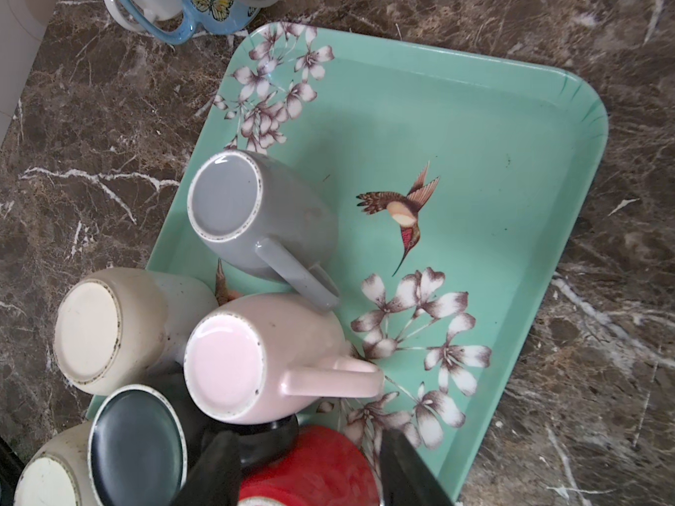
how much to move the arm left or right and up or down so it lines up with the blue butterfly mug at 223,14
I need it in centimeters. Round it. left: 9 cm, up: 14 cm
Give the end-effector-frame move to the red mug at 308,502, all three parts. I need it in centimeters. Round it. left: 0 cm, down: 10 cm, forward: 4 cm
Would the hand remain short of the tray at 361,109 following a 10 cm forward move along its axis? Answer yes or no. yes
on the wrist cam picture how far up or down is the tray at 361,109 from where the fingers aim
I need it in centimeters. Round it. up: 7 cm
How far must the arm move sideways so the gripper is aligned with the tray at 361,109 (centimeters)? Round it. right: 4 cm
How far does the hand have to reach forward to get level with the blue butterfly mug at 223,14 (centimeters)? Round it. 32 cm
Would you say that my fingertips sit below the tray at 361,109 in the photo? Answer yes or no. yes
